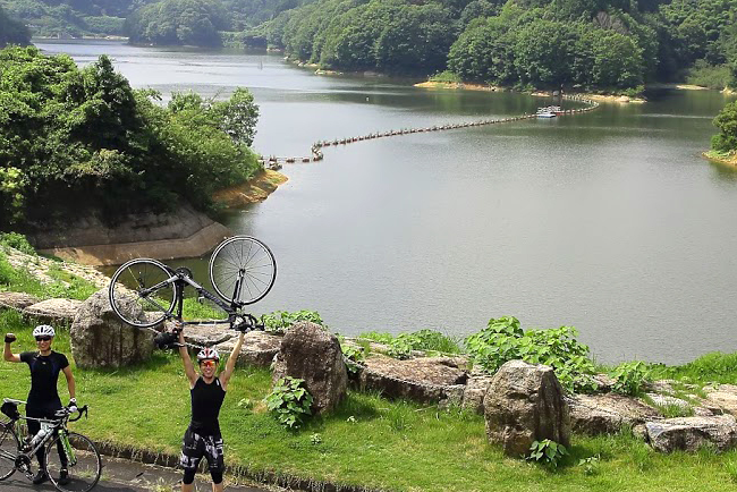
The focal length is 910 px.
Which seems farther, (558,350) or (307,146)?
(307,146)

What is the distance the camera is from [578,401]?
12024 millimetres

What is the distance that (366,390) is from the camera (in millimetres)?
12542

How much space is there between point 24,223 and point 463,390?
32.9 metres

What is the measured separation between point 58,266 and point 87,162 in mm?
11793

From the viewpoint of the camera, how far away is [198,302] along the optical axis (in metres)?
20.0

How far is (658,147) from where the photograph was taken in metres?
79.9

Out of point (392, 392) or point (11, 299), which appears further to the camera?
point (11, 299)

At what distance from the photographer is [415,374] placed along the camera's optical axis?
12.9 metres

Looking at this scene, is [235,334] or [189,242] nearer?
[235,334]

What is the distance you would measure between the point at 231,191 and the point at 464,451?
46019mm

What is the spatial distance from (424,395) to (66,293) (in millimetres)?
10482

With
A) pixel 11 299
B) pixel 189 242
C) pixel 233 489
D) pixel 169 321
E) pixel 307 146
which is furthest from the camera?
pixel 307 146

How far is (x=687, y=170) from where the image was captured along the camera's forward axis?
2724 inches

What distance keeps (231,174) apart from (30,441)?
42.7 m

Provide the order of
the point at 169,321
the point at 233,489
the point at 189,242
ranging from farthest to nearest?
1. the point at 189,242
2. the point at 169,321
3. the point at 233,489

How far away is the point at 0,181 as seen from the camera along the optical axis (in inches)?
1518

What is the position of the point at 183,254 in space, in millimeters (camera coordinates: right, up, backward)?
(-8964, -412, -43502)

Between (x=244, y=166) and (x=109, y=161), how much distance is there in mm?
15655

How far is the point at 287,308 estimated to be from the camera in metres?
31.9

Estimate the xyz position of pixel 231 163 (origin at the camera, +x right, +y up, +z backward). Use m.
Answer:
(-7.70, 4.62, -50.75)

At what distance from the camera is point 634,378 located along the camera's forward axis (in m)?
13.7

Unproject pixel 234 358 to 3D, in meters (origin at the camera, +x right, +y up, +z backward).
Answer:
(-1.46, -1.22, -9.79)
